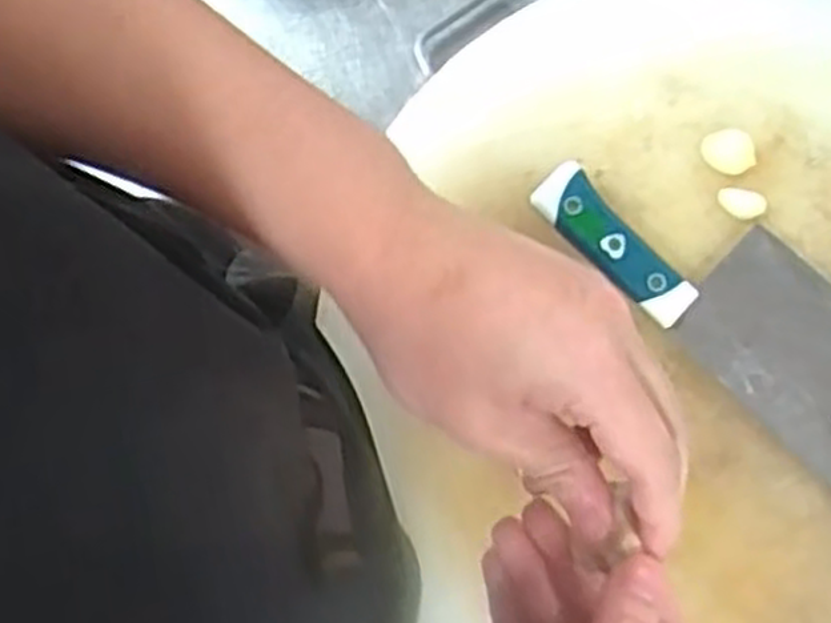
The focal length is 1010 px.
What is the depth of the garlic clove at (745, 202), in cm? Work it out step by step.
Opposite edges: (717, 196), (767, 210)
True size ~ 2.9 cm
Apparent size = sqrt((767 - 717)**2 + (210 - 196)**2) = 52 px
Depth = focal length * true size / apparent size = 1010 * 2.9 / 52 = 56.3 cm
